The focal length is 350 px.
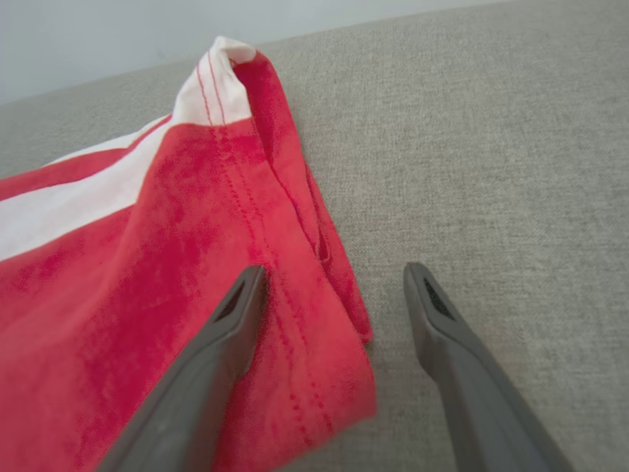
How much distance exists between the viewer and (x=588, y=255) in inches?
3.76

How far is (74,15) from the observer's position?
1.339ft

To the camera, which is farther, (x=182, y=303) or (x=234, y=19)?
(x=234, y=19)

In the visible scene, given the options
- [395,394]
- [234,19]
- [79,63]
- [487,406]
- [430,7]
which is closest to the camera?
[487,406]

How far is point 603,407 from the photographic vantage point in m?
0.074

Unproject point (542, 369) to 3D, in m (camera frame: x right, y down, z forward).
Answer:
(0.060, 0.035, 0.083)

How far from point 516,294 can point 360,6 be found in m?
0.359

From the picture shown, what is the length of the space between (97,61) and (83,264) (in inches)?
16.43

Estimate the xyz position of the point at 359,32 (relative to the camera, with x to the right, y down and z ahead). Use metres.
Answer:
(0.028, -0.124, 0.218)

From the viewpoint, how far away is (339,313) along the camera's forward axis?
0.102 metres

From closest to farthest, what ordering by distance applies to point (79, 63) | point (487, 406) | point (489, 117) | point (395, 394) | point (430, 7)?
point (487, 406) → point (395, 394) → point (489, 117) → point (430, 7) → point (79, 63)

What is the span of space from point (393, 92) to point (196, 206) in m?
0.106

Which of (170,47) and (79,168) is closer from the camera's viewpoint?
(79,168)

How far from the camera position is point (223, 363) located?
7.8 centimetres

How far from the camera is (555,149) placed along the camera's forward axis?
0.120m

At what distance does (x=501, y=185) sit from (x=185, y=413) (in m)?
0.117

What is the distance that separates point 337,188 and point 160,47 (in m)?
0.391

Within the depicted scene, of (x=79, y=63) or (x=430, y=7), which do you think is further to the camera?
(x=79, y=63)

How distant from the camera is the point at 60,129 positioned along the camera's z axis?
0.231 m

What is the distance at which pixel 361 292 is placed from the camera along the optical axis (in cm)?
11.1

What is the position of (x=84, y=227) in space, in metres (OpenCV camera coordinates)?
(-0.094, -0.003, 0.150)

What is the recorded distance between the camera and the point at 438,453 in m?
0.080

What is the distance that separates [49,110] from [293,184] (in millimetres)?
221
